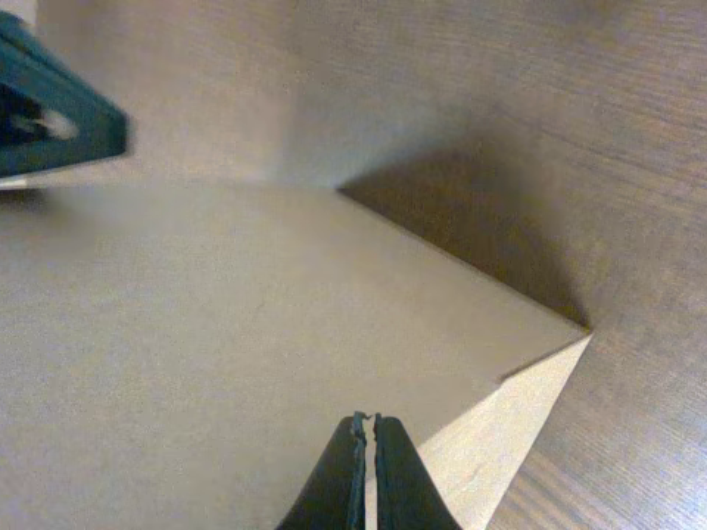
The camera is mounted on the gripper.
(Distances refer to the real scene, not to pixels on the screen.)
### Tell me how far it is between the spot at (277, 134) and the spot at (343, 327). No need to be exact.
roughly 25 cm

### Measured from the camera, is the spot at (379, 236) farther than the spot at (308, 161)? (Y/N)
N

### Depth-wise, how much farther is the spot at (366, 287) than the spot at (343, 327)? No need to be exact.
roughly 3 cm

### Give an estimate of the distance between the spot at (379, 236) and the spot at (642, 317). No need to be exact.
roughly 13 cm

